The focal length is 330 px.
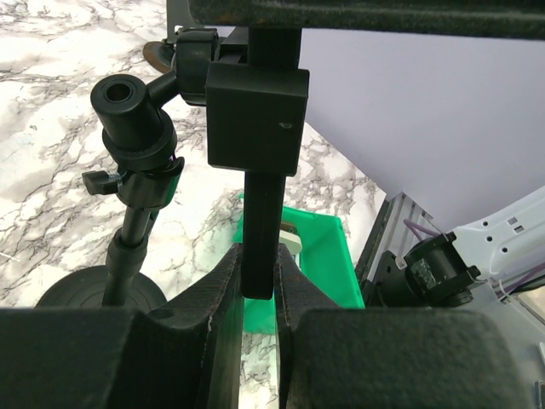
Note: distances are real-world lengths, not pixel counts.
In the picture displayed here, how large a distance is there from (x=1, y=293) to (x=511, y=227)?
1.623 ft

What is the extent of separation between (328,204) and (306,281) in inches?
19.39

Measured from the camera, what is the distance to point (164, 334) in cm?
4.3

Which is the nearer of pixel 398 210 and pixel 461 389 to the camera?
pixel 461 389

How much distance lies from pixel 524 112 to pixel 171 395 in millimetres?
711

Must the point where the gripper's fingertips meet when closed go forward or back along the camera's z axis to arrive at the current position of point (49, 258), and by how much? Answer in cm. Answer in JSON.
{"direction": "forward", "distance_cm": 15.4}

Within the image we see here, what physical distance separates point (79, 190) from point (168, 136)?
27.7cm

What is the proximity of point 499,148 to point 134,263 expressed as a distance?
26.11 inches

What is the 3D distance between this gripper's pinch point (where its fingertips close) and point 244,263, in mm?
29

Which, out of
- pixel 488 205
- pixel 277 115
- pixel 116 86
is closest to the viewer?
pixel 277 115

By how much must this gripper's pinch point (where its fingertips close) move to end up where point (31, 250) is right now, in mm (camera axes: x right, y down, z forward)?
(-214, 19, 150)

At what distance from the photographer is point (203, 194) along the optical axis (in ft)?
1.465

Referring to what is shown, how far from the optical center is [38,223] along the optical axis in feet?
1.036

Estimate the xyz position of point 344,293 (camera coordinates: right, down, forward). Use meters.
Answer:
(0.079, 0.097, 0.384)

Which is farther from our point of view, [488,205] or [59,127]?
[488,205]

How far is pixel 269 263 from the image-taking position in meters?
0.119

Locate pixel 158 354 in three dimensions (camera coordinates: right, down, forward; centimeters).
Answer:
(-1.6, 2.0, 4.6)

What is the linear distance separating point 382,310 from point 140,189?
145mm

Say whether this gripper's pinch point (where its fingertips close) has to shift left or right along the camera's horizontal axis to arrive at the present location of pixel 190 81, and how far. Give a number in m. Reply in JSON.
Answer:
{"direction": "left", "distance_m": 0.023}

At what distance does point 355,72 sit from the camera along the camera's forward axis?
0.660 meters

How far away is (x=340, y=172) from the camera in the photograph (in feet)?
2.197

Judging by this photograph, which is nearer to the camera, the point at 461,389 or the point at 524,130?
the point at 461,389

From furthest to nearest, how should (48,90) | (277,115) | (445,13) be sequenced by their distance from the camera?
1. (48,90)
2. (277,115)
3. (445,13)

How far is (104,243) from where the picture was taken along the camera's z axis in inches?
13.32

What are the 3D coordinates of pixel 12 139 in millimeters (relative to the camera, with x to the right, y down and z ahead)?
(-280, -74, 352)

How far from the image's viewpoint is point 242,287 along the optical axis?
128 mm

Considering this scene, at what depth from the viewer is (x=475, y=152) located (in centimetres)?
63.6
